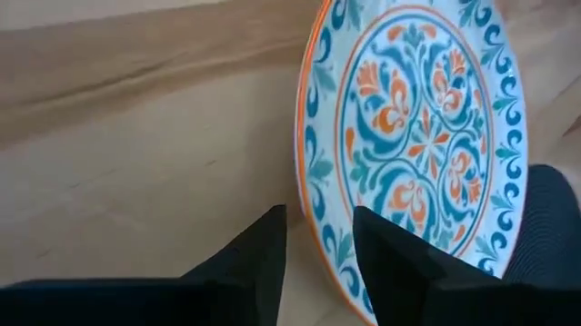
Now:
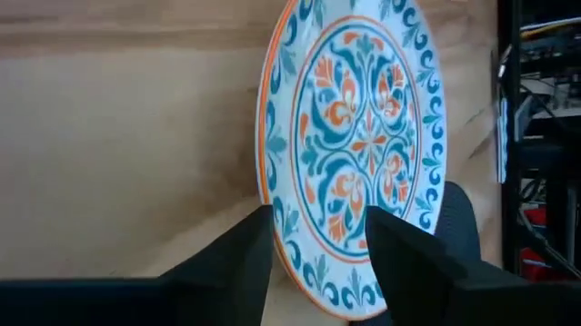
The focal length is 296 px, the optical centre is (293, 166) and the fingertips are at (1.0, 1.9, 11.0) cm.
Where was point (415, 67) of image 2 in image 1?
[478, 47]
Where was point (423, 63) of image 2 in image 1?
[488, 40]
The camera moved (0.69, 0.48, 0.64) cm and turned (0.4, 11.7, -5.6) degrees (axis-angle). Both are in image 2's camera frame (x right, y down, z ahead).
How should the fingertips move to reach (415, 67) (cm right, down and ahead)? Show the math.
Match in image 1: (478, 47)
Lens distortion: small
Corrected for the turn = (478, 47) rotated by (-0.4, -11.7, 5.6) degrees = (411, 75)
Parallax in y = 75 − 67 = 8 px, too small to triangulate
Depth ≈ 21.2 cm
Right of the camera = (x − centre x) × depth ÷ focal length = (415 − 293) × 21.2 ÷ 296 = 8.7 cm
Down from the camera = (y − centre y) × depth ÷ focal length = (67 − 166) × 21.2 ÷ 296 = -7.1 cm
From the fingertips = (right, down, depth) − fingertips = (8.7, -7.1, 21.2) − (1.0, 1.9, 11.0) = (7.7, -9.0, 10.2) cm
Between the fingers? no
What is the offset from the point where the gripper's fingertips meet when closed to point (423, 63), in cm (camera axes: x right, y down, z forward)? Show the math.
Match in image 1: (488, 40)
Lens distortion: small
Corrected for the turn = (488, 40) rotated by (-0.4, -11.7, 5.6) degrees = (420, 70)
Parallax in y = 70 − 63 = 7 px, too small to triangulate
Depth ≈ 21.5 cm
Right of the camera = (x − centre x) × depth ÷ focal length = (423 − 293) × 21.5 ÷ 296 = 9.4 cm
Down from the camera = (y − centre y) × depth ÷ focal length = (63 − 166) × 21.5 ÷ 296 = -7.5 cm
From the fingertips = (right, down, depth) − fingertips = (9.4, -7.5, 21.5) − (1.0, 1.9, 11.0) = (8.4, -9.4, 10.5) cm
Between the fingers? no
